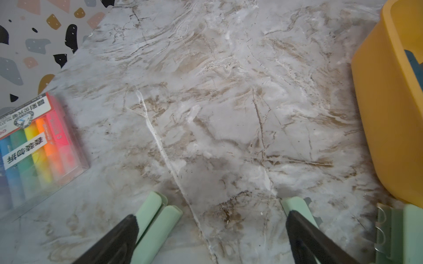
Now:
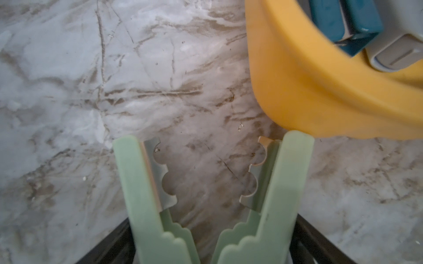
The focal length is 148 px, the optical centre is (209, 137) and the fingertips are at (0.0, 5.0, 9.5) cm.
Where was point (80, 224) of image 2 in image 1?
[262, 245]
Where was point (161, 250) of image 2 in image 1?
out of view
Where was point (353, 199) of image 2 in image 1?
out of view
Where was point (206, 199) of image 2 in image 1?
[348, 243]
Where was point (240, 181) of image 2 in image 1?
[370, 234]
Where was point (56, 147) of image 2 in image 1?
[238, 188]
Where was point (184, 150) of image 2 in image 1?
[327, 205]
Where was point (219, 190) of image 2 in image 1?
[356, 238]
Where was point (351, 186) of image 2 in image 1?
out of view
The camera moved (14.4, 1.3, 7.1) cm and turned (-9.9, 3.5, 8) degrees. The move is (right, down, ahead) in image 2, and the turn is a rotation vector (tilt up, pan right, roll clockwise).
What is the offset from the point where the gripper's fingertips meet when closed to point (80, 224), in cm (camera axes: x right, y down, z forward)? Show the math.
In image 1: (262, 245)
Lens distortion: small
Without the rotation = (262, 245) rotated by (9.9, -3.5, -8) degrees = (259, 202)
Disparity in x = 259 - 80 = 179 px
Pixels from centre = 259 - 209 = 50 px
Depth = (focal length · move right - pixels from centre · move ahead) / disparity = (148 · 14.4 - 50 · 7.1) / 179 = (2131.2 - 355) / 179 = 1776.2 / 179 = 9.9 cm
Right of the camera ≈ -8.6 cm
Down from the camera ≈ 5.5 cm
From the fingertips = (right, down, depth) - fingertips = (-8.6, 5.5, 9.9) - (0.0, 5.0, 9.5) = (-8.6, 0.5, 0.4) cm
Would closing now pinch that exact spot? no
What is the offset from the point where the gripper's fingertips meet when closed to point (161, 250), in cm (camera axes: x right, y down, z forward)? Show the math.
In image 1: out of view, so can't triangulate
Depth ≈ 7.0 cm
Right of the camera ≈ -2.3 cm
Down from the camera ≈ 5.0 cm
From the fingertips = (right, down, depth) - fingertips = (-2.3, 5.0, 7.0) - (0.0, 5.0, 9.5) = (-2.3, 0.0, -2.5) cm
Would closing now pinch that exact spot? maybe
